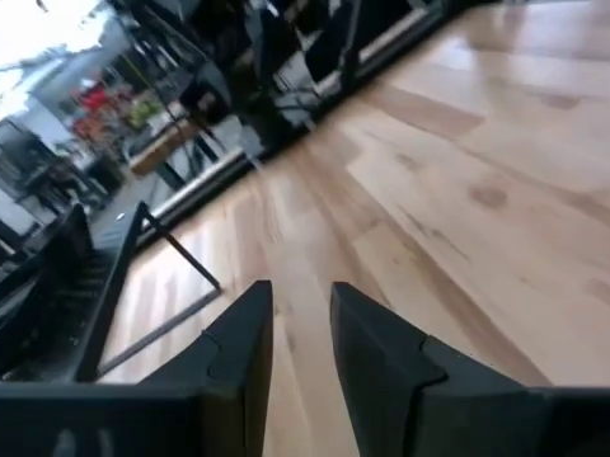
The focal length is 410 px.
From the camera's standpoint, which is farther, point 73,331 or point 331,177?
point 331,177

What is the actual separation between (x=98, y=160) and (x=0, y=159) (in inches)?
37.34

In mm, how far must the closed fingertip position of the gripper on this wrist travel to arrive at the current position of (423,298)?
204

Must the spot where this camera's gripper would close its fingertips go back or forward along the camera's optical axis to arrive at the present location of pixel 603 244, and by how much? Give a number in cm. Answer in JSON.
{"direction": "forward", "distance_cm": 14.2}

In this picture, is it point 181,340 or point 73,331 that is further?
point 181,340

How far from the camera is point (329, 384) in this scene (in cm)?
28.6

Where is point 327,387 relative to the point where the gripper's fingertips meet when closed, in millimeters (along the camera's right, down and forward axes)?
(14, 90, 175)

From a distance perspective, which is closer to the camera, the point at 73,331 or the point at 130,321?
the point at 73,331

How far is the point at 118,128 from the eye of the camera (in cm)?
431.5

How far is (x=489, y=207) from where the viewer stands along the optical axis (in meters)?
0.325

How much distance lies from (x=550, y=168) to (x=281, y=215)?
0.293 meters

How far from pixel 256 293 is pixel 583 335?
0.201 meters

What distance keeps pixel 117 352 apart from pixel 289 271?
262 millimetres

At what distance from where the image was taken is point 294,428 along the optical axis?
0.274m

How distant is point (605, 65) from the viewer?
37.3 centimetres

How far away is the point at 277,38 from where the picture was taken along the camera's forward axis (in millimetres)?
414

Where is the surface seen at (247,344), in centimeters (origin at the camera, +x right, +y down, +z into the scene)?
(-1.0, 2.0, 6.9)

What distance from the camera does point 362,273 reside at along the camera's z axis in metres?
0.353

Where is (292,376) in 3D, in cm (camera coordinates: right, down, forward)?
(-1.0, 11.2, 30.9)

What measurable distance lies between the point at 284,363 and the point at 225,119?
0.299m

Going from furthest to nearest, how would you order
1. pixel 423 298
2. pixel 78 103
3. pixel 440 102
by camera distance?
pixel 78 103, pixel 440 102, pixel 423 298

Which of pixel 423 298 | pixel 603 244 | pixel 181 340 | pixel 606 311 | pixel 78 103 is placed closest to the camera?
pixel 606 311

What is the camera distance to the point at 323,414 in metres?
0.270

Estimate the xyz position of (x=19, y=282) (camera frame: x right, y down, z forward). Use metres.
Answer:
(-0.219, 0.042, 0.297)

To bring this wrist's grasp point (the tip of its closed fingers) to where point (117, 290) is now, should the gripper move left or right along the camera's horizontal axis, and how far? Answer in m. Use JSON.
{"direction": "left", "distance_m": 0.130}

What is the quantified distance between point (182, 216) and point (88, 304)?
0.469 meters

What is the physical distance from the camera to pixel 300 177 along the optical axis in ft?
1.885
